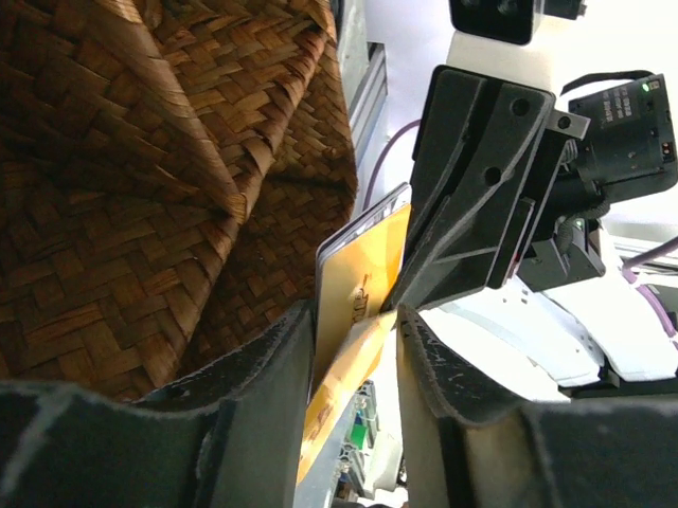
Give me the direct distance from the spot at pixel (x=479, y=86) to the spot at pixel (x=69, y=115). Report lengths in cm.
Approximately 16.3 centimetres
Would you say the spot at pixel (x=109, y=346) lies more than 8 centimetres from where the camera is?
Yes
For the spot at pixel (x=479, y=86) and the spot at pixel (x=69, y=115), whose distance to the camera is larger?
The spot at pixel (x=479, y=86)
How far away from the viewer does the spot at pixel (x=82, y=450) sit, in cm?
Approximately 3.6 centimetres
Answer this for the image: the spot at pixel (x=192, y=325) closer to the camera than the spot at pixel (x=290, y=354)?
No
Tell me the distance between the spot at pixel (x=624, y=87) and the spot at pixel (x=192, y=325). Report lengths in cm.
Approximately 26.8 centimetres
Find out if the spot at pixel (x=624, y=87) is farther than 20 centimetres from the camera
Yes
